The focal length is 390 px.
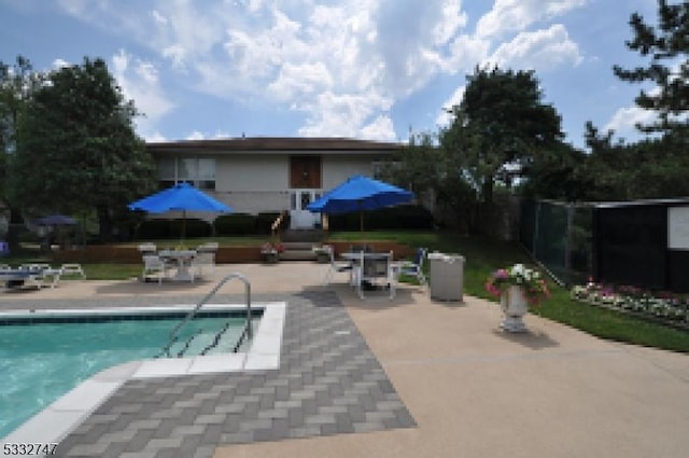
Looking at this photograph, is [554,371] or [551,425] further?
[554,371]

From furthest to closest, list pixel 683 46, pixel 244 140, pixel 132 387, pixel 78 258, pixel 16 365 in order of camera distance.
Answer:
pixel 244 140 > pixel 78 258 > pixel 683 46 > pixel 16 365 > pixel 132 387

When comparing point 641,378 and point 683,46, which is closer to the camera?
point 641,378

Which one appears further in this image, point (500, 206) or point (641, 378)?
point (500, 206)

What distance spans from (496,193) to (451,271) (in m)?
12.5

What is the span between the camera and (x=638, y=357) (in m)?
4.92

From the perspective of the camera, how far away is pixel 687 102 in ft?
38.2

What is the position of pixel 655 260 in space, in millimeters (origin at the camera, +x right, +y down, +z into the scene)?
(6047, 608, 7555)

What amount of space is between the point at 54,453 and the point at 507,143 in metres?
21.5

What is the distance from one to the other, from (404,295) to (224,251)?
916 cm

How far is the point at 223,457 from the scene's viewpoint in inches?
107

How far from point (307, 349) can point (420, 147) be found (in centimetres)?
1435

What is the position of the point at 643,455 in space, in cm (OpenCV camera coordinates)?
(216, 164, 281)

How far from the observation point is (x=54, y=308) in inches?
297

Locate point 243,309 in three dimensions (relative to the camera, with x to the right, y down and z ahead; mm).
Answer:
(-1918, 1539, 7395)

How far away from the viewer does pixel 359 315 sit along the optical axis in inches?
270

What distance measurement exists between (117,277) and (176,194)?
3.46m

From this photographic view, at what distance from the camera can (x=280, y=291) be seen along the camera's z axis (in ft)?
29.7

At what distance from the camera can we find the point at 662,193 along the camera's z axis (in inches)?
448

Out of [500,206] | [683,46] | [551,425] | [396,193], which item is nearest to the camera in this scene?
[551,425]

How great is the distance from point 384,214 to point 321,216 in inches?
139

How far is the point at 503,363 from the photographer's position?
4617 mm

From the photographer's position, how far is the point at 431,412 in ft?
11.2
